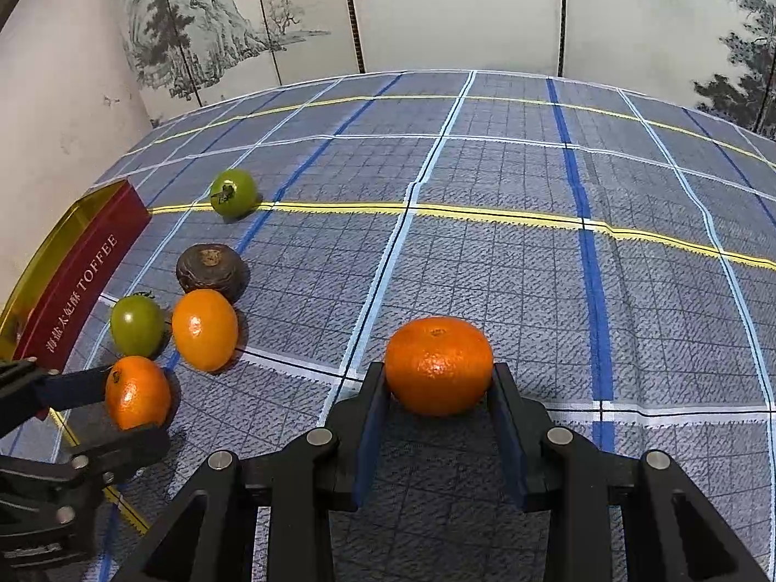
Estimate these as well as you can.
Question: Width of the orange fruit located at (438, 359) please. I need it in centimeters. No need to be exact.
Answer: approx. 4 centimeters

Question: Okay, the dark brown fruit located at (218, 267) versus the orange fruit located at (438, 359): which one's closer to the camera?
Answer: the orange fruit

